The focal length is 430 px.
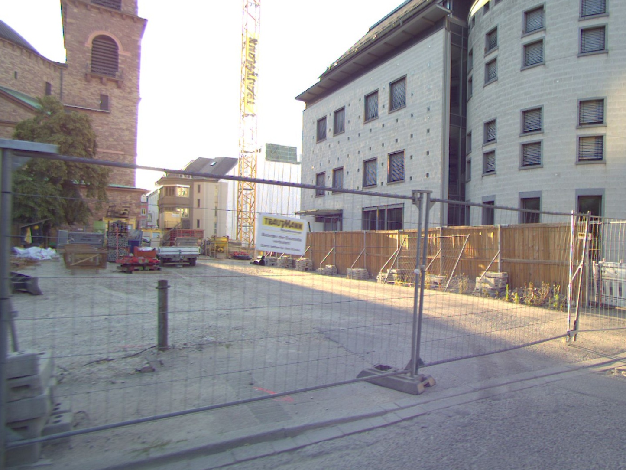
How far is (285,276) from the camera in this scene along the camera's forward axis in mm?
15249

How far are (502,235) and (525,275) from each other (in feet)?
4.22

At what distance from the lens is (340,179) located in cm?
2637

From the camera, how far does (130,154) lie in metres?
57.3

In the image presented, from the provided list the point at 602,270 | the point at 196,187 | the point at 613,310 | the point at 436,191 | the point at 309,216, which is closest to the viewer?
the point at 613,310

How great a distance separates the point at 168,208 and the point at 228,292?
213 ft

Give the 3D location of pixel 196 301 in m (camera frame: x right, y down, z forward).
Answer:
(-2.49, 1.38, 9.44)

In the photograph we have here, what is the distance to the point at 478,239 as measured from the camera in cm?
1269

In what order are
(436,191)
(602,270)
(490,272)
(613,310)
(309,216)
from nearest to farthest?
1. (613,310)
2. (602,270)
3. (490,272)
4. (436,191)
5. (309,216)

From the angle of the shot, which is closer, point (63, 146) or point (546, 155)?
point (546, 155)

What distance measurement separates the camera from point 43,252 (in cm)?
2614

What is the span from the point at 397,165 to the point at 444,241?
8.50m

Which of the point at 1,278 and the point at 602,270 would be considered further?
the point at 602,270

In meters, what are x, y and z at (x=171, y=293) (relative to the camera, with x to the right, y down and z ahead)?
(-3.42, 1.38, 10.79)

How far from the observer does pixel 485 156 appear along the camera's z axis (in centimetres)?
1719

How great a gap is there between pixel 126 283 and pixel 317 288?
546cm

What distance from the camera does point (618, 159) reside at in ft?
44.4

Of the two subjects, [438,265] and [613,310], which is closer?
[613,310]

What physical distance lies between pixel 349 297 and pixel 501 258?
5.07 metres

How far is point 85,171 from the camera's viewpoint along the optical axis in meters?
36.8

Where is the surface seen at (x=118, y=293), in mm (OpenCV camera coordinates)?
(-4653, 1362, 10771)

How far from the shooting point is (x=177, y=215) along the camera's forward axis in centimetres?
7235

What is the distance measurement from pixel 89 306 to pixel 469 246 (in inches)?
406
